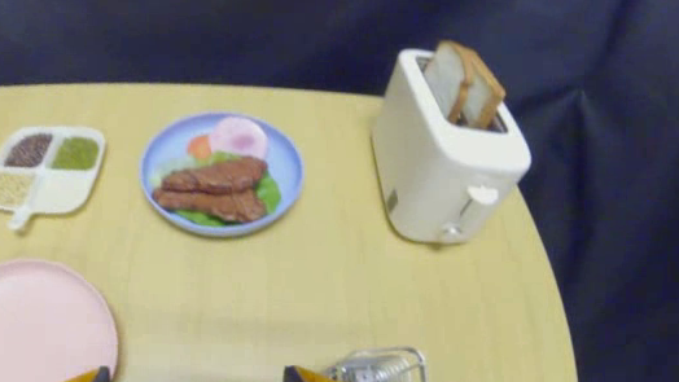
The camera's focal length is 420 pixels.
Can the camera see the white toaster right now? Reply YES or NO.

YES

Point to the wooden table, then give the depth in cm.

[204, 294], 40.5 cm

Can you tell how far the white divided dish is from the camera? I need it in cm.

44.0

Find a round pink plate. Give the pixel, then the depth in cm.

[25, 332], 31.0 cm

